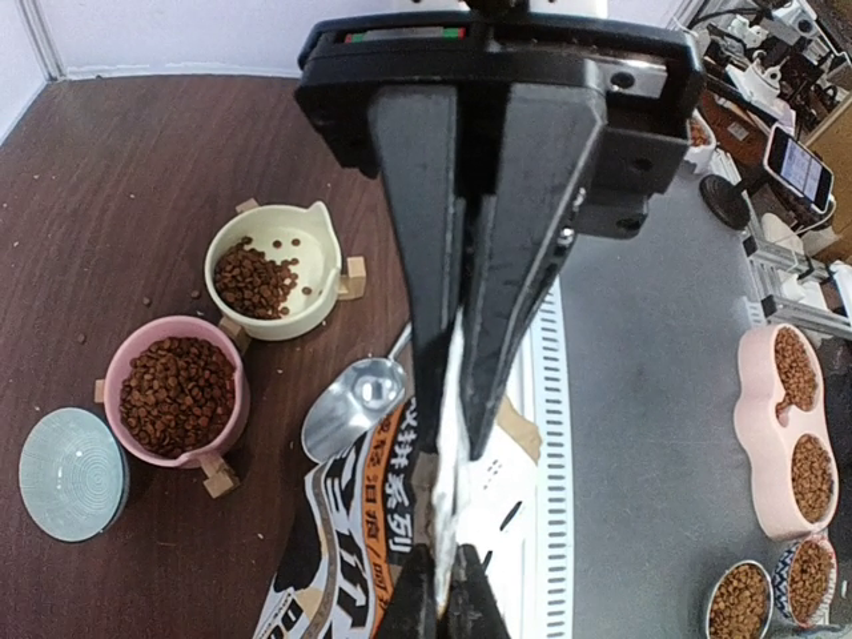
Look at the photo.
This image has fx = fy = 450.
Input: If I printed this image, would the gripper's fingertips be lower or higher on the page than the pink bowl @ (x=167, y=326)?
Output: lower
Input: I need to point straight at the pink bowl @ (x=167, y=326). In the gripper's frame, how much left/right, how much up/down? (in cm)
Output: 23.7 cm left, 4.8 cm down
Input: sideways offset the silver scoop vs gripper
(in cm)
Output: 6.3 cm left
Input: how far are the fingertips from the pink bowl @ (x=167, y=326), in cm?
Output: 34.5 cm
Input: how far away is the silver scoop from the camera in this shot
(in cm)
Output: 38.0 cm
